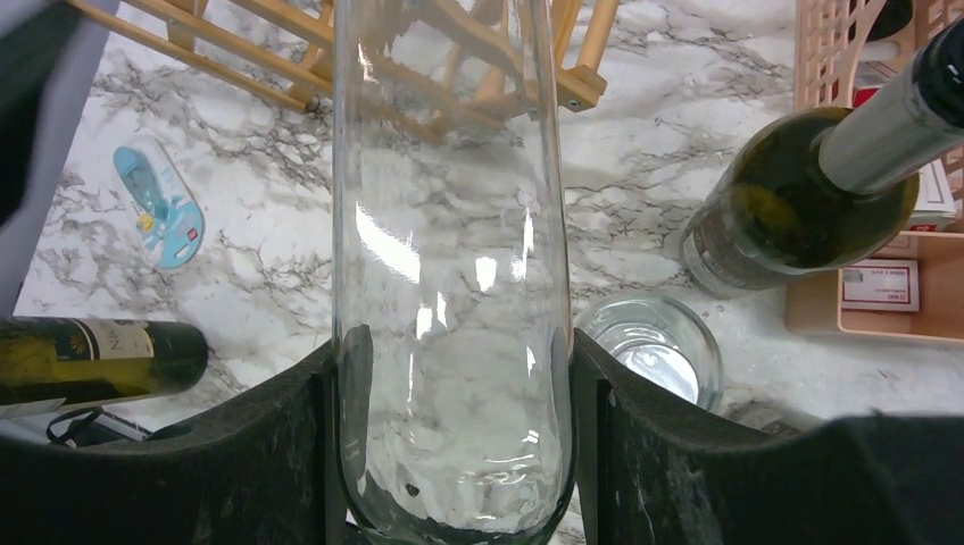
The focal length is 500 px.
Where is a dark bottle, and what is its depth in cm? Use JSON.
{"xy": [97, 358], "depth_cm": 38.9}
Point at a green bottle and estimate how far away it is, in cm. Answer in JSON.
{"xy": [786, 217], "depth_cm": 20.9}
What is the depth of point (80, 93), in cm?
59.2
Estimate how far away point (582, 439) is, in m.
0.109
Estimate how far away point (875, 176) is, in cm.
16.7
